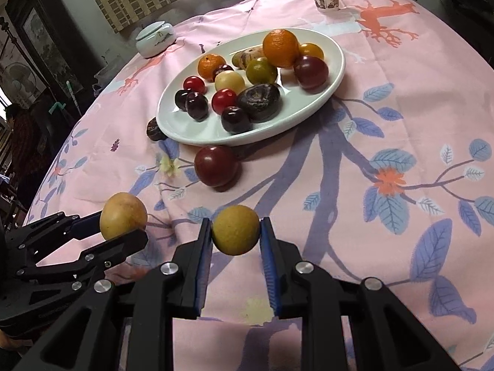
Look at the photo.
### Scanning the photo bottom row first and moving up, which gets encountered earlier, the red tomato at (225, 98) or the small yellow fruit at (235, 229)?
Options: the small yellow fruit | the red tomato
the small yellow fruit

### If the gripper ignored the item closer to the image's bottom edge, which of the small yellow fruit at (235, 229) or the red tomato at (225, 98) would it pick?
Options: the red tomato | the small yellow fruit
the red tomato

### Would the small yellow fruit at (235, 229) need a longer hook than the red tomato at (225, 98) to pull it in to the camera?
Options: no | yes
no

